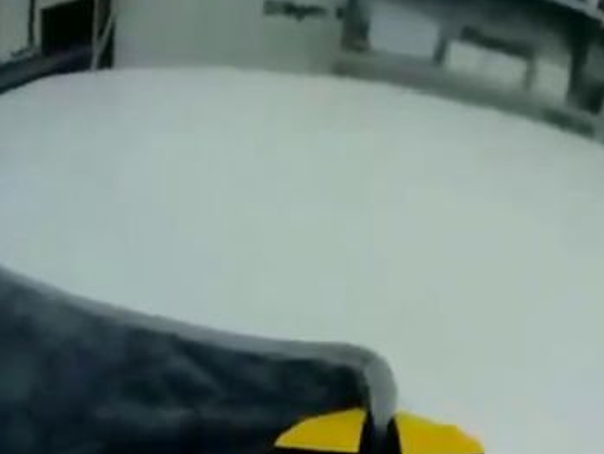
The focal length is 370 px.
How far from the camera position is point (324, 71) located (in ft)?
7.465

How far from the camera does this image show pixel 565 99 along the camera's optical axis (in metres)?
1.638

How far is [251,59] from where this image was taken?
2.320m

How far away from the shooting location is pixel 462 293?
0.583ft

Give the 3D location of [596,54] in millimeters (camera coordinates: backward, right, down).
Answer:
(-1658, 1870, -1213)

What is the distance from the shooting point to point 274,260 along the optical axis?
195 mm

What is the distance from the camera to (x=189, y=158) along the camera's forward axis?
12.09 inches

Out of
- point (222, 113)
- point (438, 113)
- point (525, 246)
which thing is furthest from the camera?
point (438, 113)

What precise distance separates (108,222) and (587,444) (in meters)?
0.285

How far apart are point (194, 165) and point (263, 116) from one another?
0.157 m

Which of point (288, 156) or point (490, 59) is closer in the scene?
point (288, 156)

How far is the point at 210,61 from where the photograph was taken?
2361 millimetres

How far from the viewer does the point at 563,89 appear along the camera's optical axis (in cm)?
161.2

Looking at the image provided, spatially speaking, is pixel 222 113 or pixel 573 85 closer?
pixel 222 113

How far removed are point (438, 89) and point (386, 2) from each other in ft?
2.137

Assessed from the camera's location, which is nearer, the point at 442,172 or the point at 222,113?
the point at 442,172

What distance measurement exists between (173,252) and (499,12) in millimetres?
2430

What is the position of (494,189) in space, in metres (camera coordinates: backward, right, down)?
(-0.298, 0.171, -0.036)

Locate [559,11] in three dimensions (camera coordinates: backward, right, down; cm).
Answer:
(-161.6, 154.8, -143.8)

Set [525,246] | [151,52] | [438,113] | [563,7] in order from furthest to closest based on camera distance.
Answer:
[151,52], [563,7], [438,113], [525,246]

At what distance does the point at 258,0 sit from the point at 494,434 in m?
2.569

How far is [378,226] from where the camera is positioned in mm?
230

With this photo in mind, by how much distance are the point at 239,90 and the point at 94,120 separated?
0.228 meters
